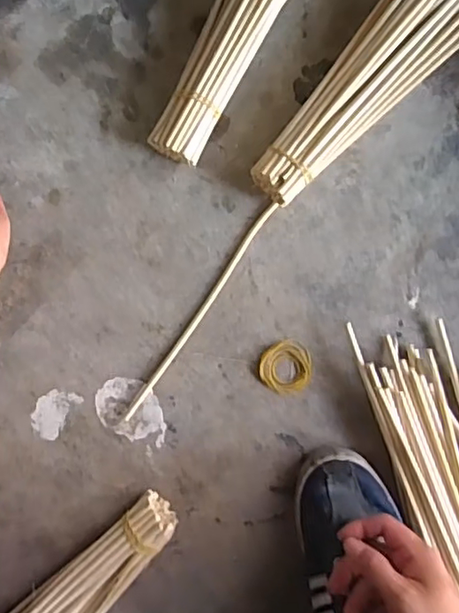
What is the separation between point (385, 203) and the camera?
614mm

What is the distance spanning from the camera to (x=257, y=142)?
0.59 metres

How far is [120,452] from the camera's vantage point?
0.61 meters

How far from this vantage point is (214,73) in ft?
1.74

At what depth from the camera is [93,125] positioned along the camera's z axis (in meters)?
0.58

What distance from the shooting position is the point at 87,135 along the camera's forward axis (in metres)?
0.58

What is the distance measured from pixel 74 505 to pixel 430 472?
36.9cm

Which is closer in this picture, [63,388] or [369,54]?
[369,54]

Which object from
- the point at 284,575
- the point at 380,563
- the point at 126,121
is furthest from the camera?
the point at 284,575

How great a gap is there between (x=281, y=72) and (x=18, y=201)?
318 millimetres

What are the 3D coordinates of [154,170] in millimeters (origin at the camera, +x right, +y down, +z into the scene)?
(-83, -149, 588)

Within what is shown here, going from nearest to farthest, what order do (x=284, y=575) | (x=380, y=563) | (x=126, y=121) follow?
(x=380, y=563)
(x=126, y=121)
(x=284, y=575)

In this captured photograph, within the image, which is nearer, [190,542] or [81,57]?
[81,57]

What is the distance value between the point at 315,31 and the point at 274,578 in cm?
58.6

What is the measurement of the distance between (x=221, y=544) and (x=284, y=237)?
33.5 centimetres

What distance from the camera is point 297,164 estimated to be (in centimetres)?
54.9

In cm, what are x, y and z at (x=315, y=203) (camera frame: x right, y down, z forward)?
(9.0, -11.2, 60.8)

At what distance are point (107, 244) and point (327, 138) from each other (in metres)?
0.25

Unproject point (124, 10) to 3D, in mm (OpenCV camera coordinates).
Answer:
(-113, -323, 566)

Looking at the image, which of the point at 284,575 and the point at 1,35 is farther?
the point at 284,575

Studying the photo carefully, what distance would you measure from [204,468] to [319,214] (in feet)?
0.98

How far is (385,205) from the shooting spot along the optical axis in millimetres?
615

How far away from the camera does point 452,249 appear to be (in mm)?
623
